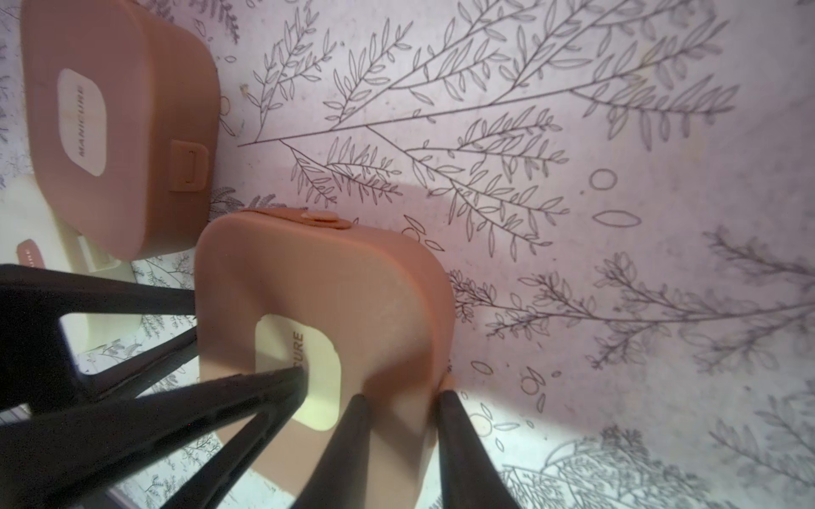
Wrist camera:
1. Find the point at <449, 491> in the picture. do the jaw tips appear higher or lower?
higher
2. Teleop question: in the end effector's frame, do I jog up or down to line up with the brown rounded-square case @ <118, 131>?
up
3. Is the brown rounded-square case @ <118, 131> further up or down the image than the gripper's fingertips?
up
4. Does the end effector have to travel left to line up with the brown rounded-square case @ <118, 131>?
yes
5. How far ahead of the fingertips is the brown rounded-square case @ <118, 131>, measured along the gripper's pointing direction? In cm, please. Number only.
6.7
